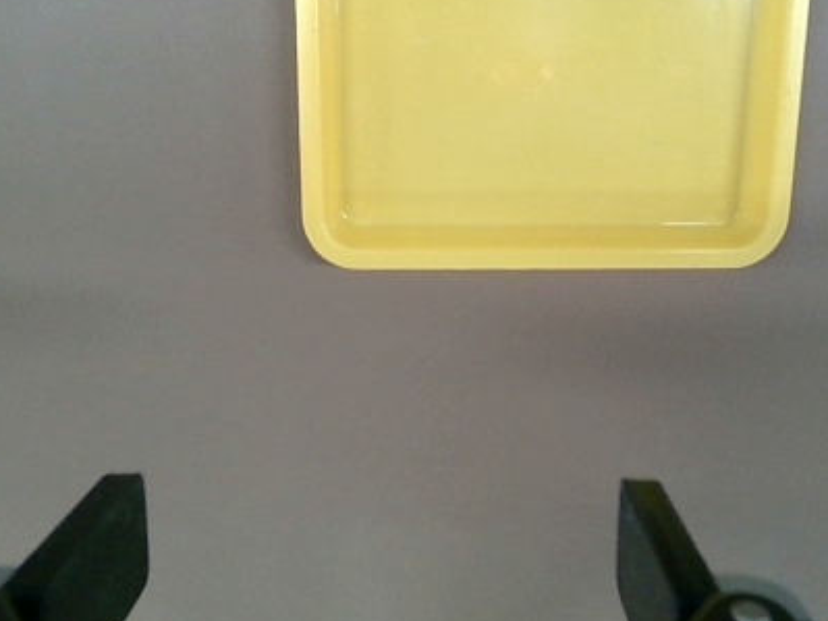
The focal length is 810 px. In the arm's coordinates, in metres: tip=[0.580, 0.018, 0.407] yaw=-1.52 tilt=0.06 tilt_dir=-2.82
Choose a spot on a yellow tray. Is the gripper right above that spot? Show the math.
Yellow tray: pixel (550, 50)
Spot straight below the gripper: (411, 186)
Gap right in the picture ≈ 0.097 m
Gap up in the picture ≈ 0.092 m
Picture right, in the arm's axes = (cos(yaw), sin(yaw)) = (cos(-1.52), sin(-1.52)) = (0.051, -0.999)
Picture up, in the arm's axes = (-sin(yaw), cos(yaw)) = (0.999, 0.051)
Move = gap right × picture right + gap up × picture up = 0.097 × (0.051, -0.999) + 0.092 × (0.999, 0.051) = (0.097, -0.092) m
Goal = tip + move = (0.580, 0.018) + (0.097, -0.092) = (0.677, -0.074) m
Distance to move = √(0.097² + (-0.092)²) = 0.134 m
Lined up (within 0.02 m)? 0.134 ≥ 0.02, so no
